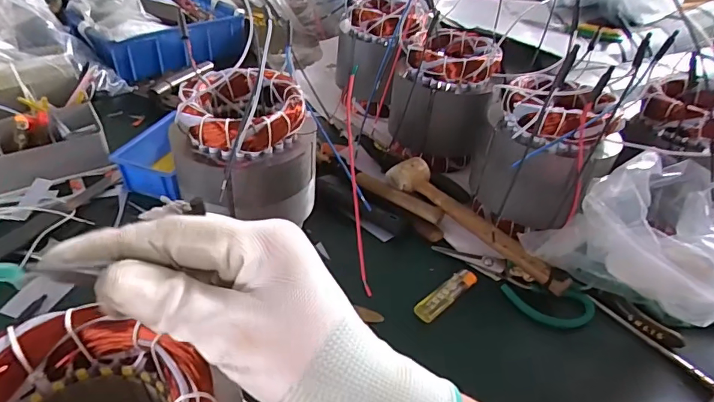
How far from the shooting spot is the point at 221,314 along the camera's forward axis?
18.3 cm

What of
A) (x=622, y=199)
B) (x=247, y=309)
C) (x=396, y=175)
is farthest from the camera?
(x=396, y=175)

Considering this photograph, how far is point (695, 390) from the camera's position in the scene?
1.520 feet

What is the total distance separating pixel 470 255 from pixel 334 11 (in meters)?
0.75

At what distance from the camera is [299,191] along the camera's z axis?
523mm

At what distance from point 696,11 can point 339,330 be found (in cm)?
132.7

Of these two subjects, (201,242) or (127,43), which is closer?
(201,242)

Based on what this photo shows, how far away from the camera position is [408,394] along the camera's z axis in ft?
0.66

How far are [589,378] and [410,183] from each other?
0.31 meters

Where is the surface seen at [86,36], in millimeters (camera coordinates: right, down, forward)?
(-501, -304, 853)

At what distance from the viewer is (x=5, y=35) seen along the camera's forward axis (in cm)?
72.3

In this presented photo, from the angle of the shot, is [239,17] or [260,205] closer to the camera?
[260,205]

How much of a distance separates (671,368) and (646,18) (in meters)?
0.87

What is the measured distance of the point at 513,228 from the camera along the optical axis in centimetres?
59.5

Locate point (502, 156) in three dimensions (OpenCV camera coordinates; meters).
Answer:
(0.175, -0.053, 0.554)

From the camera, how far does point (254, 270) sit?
196 millimetres

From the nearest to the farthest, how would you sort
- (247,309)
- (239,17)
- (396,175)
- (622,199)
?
1. (247,309)
2. (622,199)
3. (396,175)
4. (239,17)

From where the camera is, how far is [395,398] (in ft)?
0.64

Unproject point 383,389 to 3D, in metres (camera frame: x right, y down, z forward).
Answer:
(0.011, 0.080, 0.194)

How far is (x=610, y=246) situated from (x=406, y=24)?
1.535ft

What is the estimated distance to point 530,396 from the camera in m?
0.54

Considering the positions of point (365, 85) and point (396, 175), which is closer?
point (396, 175)

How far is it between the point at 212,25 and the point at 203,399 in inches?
35.22
